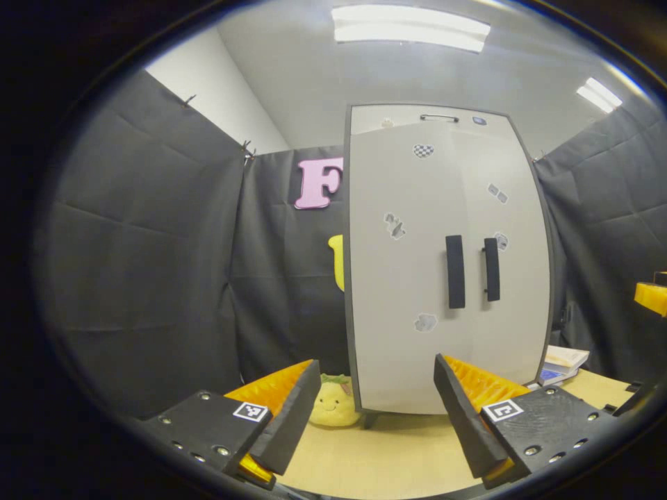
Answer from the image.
Q1. Which sits closer to the camera, the point at (x=410, y=285) or the point at (x=248, y=161), in this frame?
A1. the point at (x=410, y=285)

Q2. Taking depth into account, what's the distance between the point at (x=294, y=221) and the point at (x=483, y=128)?
A2. 973 mm

Q3. Estimate how far from the lens the point at (x=312, y=198) is.
A3. 1166 mm

Q4. Can you see whether the point at (x=338, y=354) or the point at (x=483, y=128) is farther from the camera?
A4. the point at (x=338, y=354)

Q5. How much distance separates the camera from the point at (x=294, y=221)?
A5. 1148 mm

